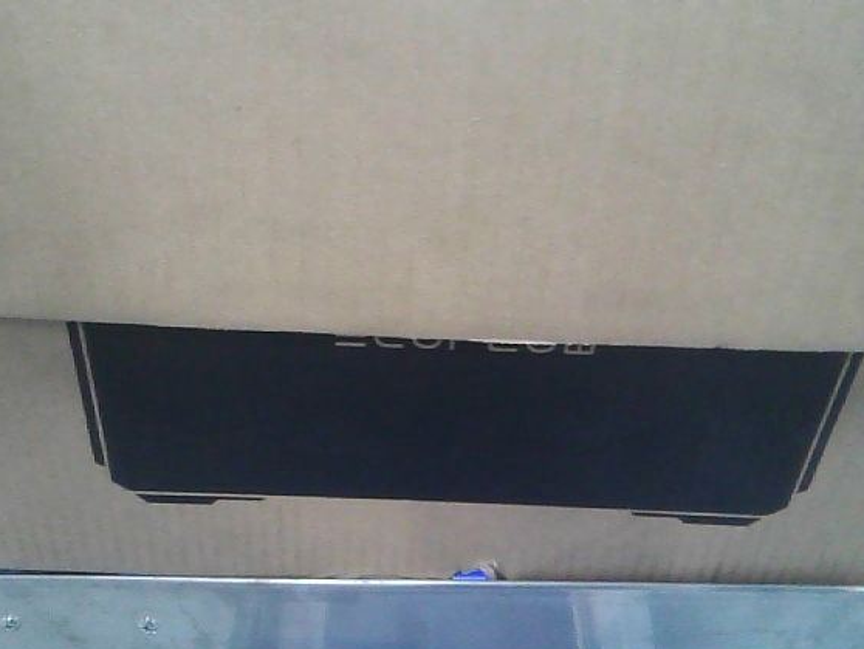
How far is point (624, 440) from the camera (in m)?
0.26
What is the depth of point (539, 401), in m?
0.26
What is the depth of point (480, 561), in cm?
29.3
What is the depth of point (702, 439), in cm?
26.3
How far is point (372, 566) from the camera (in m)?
0.29
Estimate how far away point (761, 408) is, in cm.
25.6
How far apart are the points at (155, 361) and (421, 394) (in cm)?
8.8
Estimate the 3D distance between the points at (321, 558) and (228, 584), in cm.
4.0
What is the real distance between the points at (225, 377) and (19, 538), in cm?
11.3
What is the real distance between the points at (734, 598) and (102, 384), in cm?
24.7
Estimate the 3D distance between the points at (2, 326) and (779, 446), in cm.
26.2
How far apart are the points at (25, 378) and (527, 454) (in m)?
0.17
